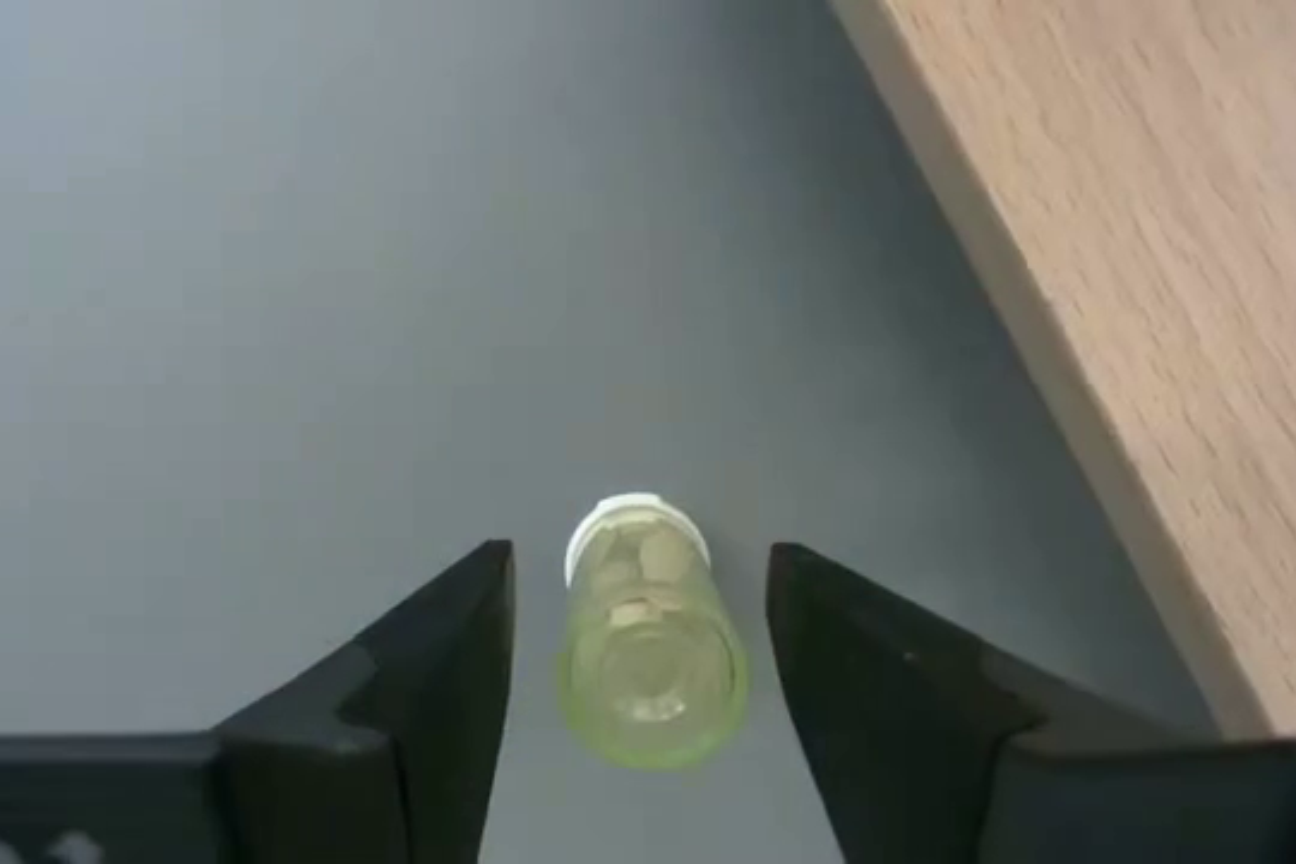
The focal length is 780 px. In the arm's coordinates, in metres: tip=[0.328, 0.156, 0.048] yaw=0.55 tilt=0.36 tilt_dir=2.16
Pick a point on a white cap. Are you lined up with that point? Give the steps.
White cap: at (639, 500)
Going straight down, the gripper lands at: (633, 546)
Gap right in the picture ≈ 0.000 m
Gap up in the picture ≈ 0.008 m
Picture right, in the arm's axes = (cos(yaw), sin(yaw)) = (cos(0.55), sin(0.55)) = (0.853, 0.523)
Picture up, in the arm's axes = (-sin(yaw), cos(yaw)) = (-0.523, 0.853)
Move = gap right * picture right + gap up * picture up = 0.000 * (0.853, 0.523) + 0.008 * (-0.523, 0.853) = (-0.004, 0.007) m
New position = tip + move = (0.328, 0.156) + (-0.004, 0.007) = (0.324, 0.163) m
Length of the move = sqrt((-0.004)^2 + 0.007^2) = 0.008 m
Lined up (within 0.02 m)? 0.008 < 0.02, so yes
